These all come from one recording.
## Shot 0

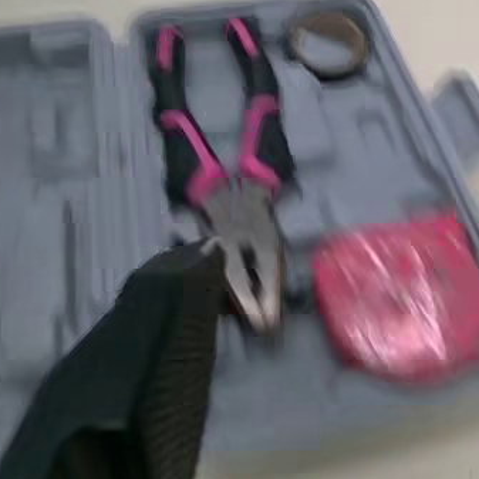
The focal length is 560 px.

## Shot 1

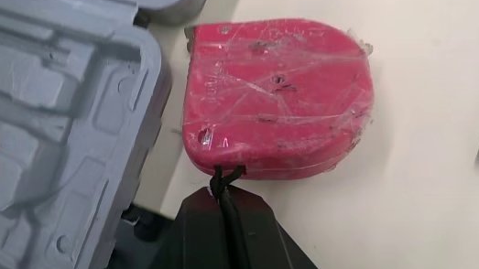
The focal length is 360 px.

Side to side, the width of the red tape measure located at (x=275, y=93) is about 5.5 cm.
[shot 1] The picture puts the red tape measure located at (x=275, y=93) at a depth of 10.5 cm.
